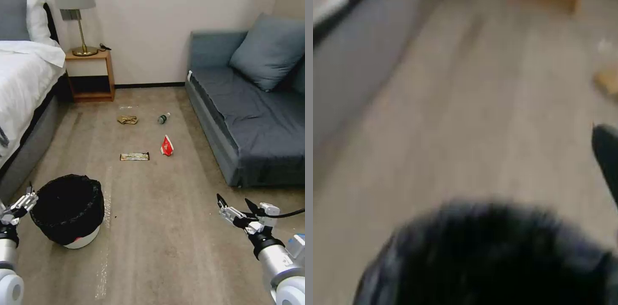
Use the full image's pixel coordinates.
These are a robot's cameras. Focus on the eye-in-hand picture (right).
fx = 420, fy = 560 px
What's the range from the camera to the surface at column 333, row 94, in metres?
About 0.789m.

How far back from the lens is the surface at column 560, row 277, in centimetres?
About 39.2cm.

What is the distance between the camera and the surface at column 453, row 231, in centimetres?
I'd estimate 37.5cm.

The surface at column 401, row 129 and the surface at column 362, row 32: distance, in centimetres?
approx 18.1cm

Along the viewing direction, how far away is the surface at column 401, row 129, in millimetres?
916mm from the camera.

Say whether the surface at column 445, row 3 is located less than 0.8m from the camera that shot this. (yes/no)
no

